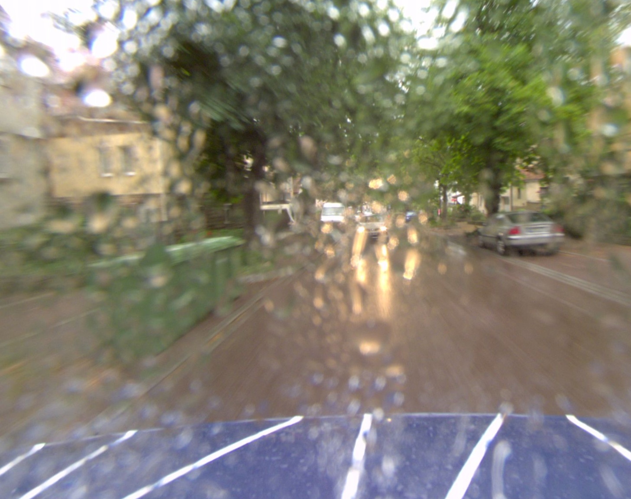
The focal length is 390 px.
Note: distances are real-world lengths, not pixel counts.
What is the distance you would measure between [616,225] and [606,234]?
94cm

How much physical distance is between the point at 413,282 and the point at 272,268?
3604mm

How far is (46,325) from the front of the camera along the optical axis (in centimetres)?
690

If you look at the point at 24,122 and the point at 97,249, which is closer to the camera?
the point at 97,249

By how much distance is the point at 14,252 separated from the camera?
34.5ft

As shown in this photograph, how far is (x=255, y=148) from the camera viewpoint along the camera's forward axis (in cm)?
1089

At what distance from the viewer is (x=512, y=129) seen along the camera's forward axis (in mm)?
10853

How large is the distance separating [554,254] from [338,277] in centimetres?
709

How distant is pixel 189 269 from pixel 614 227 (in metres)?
14.1

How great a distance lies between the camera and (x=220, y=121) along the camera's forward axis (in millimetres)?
8006

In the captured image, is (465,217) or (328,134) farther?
(465,217)

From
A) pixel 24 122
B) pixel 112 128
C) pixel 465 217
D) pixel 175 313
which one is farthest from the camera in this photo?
pixel 465 217

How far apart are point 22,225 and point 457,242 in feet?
53.5

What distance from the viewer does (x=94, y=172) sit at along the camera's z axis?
19.5 metres

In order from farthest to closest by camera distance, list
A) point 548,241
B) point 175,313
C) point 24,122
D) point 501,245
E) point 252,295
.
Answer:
point 24,122, point 501,245, point 548,241, point 252,295, point 175,313

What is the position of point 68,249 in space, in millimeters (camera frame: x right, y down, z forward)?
(-6129, -62, 11102)

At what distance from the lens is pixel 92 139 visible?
19.3 m

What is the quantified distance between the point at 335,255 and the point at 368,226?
5.89m

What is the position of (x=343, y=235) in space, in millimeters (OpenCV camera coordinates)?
(2254, -1027, 28083)

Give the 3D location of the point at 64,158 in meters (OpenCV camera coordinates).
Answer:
(-11.36, -4.32, 19.83)

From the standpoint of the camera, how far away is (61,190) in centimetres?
2014

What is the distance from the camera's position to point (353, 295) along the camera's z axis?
7865 mm

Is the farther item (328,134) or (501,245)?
(328,134)
